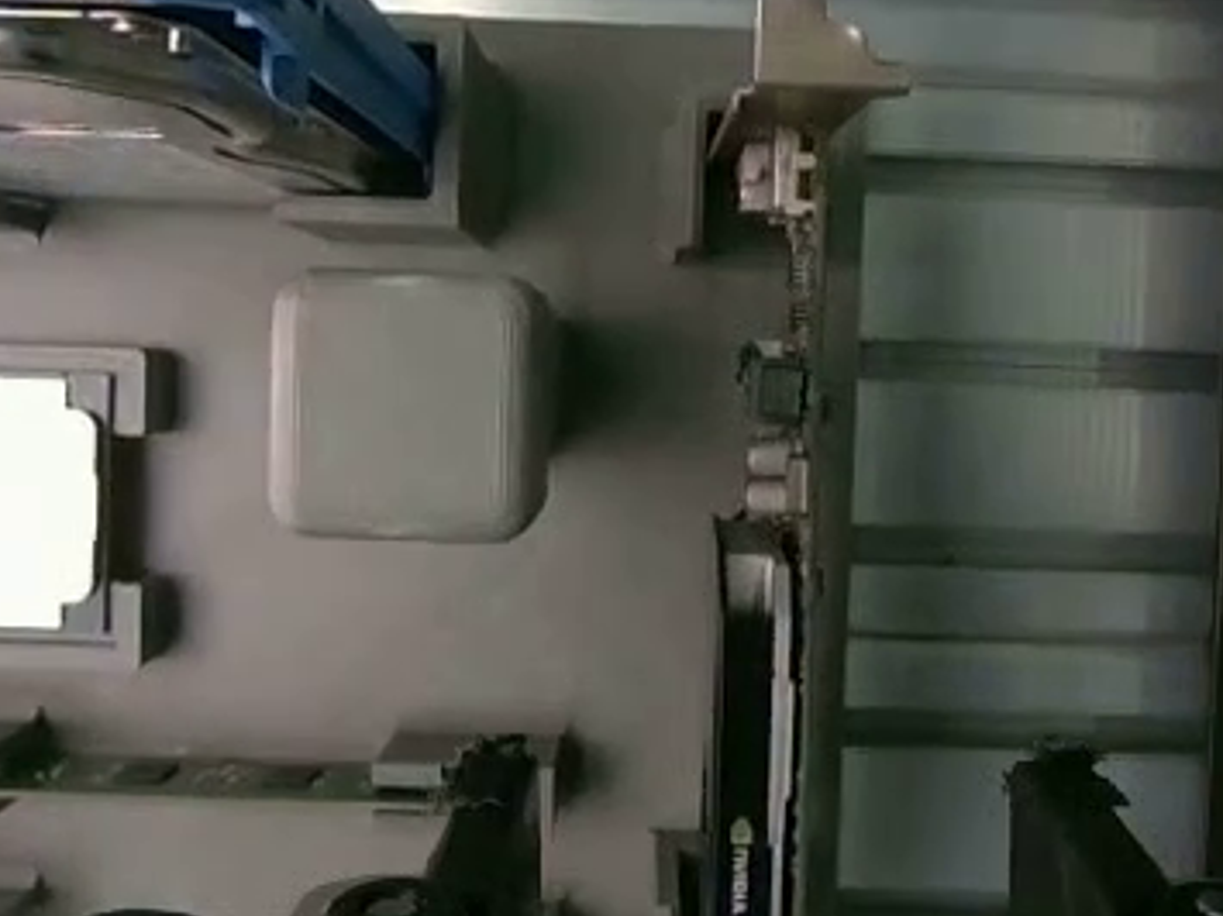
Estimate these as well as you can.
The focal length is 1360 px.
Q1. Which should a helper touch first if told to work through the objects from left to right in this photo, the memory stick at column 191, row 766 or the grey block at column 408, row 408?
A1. the memory stick

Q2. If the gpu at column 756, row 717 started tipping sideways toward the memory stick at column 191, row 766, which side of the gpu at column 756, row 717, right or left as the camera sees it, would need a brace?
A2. left

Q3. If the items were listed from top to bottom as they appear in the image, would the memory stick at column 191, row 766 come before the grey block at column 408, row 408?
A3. no

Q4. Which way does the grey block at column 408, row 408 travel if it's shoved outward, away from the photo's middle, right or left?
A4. left

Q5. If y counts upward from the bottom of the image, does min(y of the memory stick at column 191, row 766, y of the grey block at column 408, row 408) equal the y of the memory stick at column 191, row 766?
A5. yes

